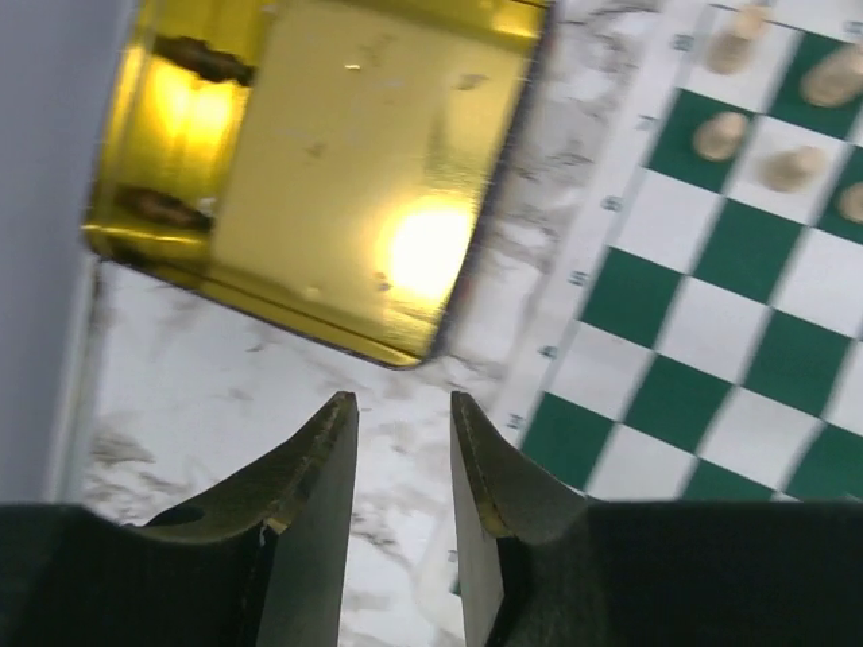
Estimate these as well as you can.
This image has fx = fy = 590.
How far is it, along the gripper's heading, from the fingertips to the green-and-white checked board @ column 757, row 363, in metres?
0.069 m
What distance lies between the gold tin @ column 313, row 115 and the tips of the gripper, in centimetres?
19.2 cm
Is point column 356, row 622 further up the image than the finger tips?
no
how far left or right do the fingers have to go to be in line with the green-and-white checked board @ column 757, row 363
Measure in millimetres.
149 mm to the right
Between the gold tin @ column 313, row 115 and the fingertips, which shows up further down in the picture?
the fingertips
